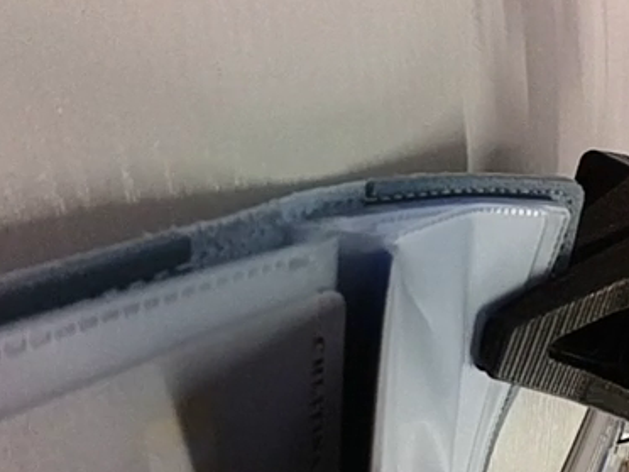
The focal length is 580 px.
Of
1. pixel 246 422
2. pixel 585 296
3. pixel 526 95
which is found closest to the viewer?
pixel 246 422

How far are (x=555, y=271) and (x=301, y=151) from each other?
0.071m

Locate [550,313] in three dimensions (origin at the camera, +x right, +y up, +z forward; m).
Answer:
(0.049, -0.016, 0.112)

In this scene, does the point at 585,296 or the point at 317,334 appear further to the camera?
the point at 585,296

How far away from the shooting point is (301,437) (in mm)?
79

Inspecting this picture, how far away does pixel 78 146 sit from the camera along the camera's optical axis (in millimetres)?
53

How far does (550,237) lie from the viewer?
0.371ft

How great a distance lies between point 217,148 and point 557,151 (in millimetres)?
158

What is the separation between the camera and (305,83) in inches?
3.13

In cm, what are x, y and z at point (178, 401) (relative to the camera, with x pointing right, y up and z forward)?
(-1.6, -1.8, 6.2)

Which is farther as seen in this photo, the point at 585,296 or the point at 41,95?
the point at 585,296

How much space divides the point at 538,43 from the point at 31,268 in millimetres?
160

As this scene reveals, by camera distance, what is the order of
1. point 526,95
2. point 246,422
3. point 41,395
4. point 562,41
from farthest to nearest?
1. point 562,41
2. point 526,95
3. point 246,422
4. point 41,395

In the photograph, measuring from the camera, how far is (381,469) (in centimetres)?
9.1

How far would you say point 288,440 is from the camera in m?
0.077

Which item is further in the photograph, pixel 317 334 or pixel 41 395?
pixel 317 334

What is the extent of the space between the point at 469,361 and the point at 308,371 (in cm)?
4.8

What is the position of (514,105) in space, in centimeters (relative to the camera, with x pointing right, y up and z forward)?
(5.4, 3.7, 15.0)

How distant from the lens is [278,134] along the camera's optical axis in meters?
0.077

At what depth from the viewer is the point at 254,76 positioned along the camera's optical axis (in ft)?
0.235

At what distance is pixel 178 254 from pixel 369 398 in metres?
0.040

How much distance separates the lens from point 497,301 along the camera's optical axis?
0.113m

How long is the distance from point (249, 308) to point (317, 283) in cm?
1.2
